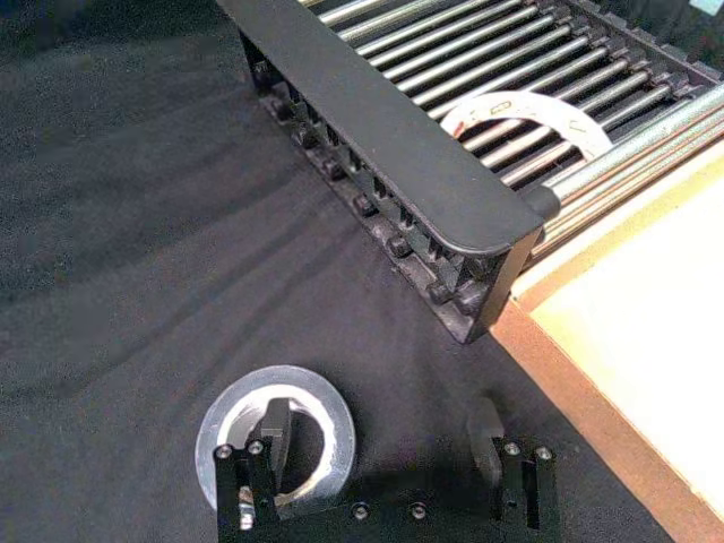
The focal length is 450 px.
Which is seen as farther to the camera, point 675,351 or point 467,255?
point 675,351

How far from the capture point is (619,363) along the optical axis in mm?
195

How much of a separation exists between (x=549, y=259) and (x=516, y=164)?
9.3cm

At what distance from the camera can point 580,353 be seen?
0.199m

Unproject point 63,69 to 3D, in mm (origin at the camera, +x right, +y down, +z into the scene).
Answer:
(-227, -157, 333)

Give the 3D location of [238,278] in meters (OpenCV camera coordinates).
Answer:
(-0.065, 0.000, 0.230)

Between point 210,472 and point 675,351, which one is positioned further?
point 675,351

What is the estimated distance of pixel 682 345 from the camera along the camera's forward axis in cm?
19.8

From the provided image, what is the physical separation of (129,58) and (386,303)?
11.30 inches

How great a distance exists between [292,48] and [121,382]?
0.167 metres

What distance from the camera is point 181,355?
0.687ft

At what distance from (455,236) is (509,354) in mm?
94

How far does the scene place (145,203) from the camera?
10.24 inches

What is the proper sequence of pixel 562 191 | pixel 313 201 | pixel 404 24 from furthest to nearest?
pixel 404 24, pixel 313 201, pixel 562 191

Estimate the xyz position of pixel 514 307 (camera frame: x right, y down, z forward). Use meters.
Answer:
(0.059, 0.012, 0.177)

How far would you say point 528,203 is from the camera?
0.470 feet

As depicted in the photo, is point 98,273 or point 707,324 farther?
point 98,273

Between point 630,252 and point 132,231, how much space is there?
0.267 m

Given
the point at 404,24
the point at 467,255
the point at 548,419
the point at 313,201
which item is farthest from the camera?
the point at 404,24

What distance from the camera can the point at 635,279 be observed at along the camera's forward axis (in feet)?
0.707

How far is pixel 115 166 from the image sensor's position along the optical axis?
27.7 centimetres

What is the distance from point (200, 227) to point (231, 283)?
0.043m

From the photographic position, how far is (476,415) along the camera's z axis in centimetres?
16.8
